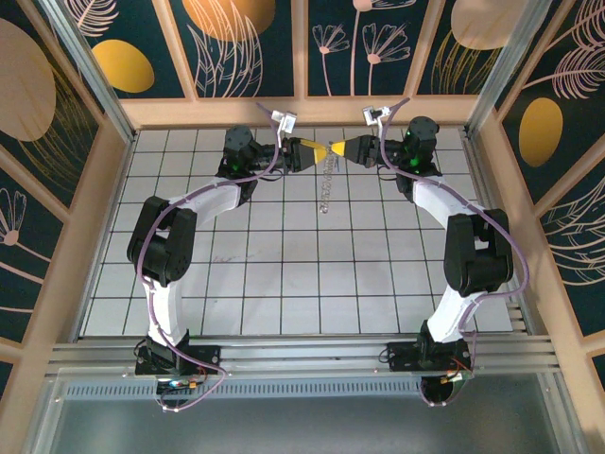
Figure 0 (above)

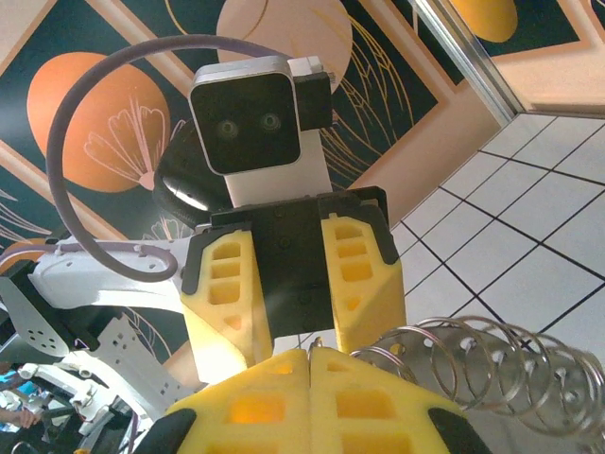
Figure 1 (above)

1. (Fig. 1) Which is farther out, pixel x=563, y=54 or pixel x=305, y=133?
pixel x=563, y=54
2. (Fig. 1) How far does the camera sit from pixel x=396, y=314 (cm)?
13 cm
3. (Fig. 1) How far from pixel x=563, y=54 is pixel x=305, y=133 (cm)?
56 cm
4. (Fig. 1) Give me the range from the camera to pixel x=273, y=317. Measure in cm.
19 cm
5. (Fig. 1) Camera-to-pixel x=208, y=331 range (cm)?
12 cm
